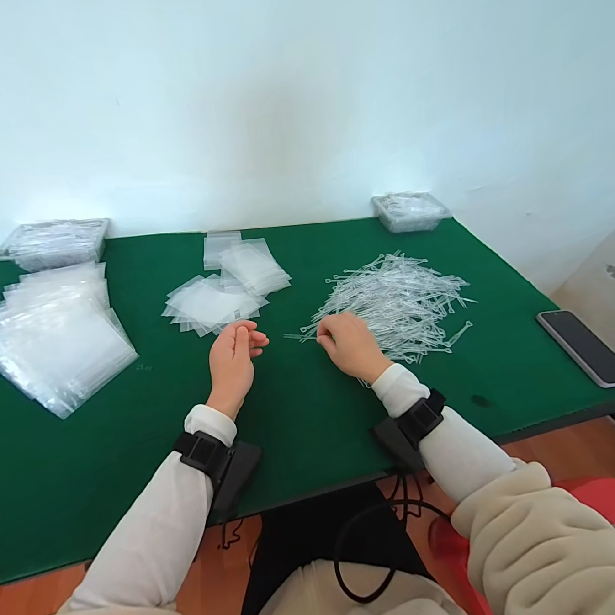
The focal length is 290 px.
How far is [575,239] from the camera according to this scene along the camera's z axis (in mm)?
1023

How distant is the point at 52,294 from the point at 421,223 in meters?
0.773

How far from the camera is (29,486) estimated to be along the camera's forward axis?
1.628 ft

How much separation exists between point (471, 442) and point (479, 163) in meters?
1.049

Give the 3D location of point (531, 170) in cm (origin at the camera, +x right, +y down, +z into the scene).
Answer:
(69.2, -42.4, 88.8)

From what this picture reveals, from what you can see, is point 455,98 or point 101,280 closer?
point 101,280

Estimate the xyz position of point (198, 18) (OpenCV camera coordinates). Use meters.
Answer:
(-0.269, -0.715, 0.708)

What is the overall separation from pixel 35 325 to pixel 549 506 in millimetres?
660

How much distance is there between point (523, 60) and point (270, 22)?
2.330 feet

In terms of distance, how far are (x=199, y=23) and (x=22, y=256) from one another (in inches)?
27.09

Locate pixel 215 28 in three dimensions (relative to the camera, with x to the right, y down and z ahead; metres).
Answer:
(-0.234, -0.709, 0.727)

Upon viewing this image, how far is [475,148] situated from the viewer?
1.024 meters

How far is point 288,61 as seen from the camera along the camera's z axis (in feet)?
2.576

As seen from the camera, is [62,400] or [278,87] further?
[278,87]

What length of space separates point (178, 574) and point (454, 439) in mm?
329

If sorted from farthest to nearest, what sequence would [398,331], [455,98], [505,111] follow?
[455,98], [505,111], [398,331]

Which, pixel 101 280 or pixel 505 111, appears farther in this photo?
pixel 505 111

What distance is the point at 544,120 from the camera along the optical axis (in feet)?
2.625

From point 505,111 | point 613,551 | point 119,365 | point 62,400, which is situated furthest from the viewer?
point 505,111

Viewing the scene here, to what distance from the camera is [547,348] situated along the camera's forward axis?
0.525 meters

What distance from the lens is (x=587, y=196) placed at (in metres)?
0.841

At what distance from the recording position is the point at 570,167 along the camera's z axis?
2.576 feet

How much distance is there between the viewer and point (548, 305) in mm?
579
